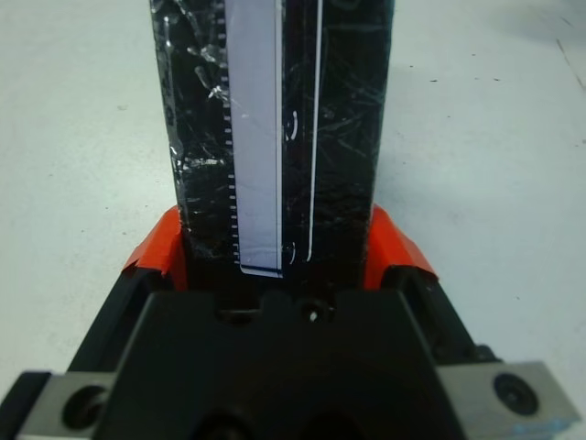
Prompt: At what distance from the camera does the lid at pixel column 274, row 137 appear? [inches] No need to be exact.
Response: 3 in

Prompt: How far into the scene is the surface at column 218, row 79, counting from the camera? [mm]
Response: 76 mm

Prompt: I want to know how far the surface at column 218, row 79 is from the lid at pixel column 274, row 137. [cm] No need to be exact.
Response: 2 cm

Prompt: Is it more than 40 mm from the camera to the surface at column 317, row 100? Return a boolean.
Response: true

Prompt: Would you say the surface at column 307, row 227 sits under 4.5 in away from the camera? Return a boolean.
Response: true

